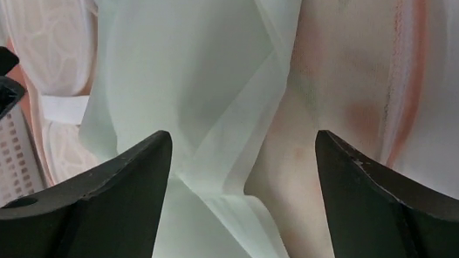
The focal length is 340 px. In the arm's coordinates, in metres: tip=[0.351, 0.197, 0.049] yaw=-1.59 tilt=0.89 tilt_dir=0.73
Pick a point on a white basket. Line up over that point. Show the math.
White basket: pixel (5, 173)
Spot straight below the gripper: (273, 123)
Gap right in the image ≈ -0.380 m
Gap up in the image ≈ -0.152 m
Image right, in the arm's axes = (cos(yaw), sin(yaw)) = (cos(-1.59), sin(-1.59)) = (-0.019, -1.000)
Image up, in the arm's axes = (-sin(yaw), cos(yaw)) = (1.000, -0.019)
Move = gap right × image right + gap up × image up = -0.380 × (-0.019, -1.000) + (-0.152) × (1.000, -0.019) = (-0.145, 0.383) m
New position = tip + move = (0.351, 0.197) + (-0.145, 0.383) = (0.206, 0.580) m
Length of the move = √((-0.145)² + 0.383²) = 0.410 m
Lined up before moving (within 0.02 m)? 0.410 ≥ 0.02, so no
